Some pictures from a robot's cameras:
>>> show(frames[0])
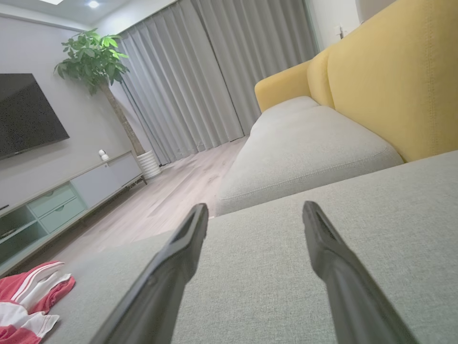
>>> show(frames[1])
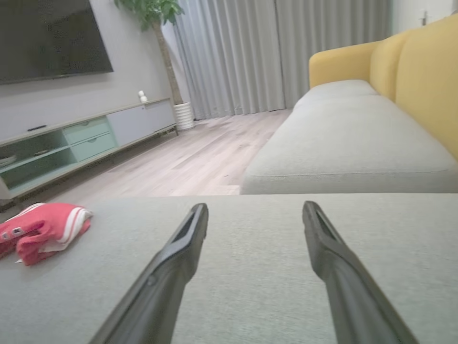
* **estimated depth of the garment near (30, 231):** 0.4 meters
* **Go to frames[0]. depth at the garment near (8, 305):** 0.4 meters
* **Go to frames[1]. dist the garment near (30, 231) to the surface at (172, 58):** 3.9 meters
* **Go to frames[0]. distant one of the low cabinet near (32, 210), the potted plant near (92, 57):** the potted plant
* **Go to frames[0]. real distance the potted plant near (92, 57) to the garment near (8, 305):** 3.4 meters
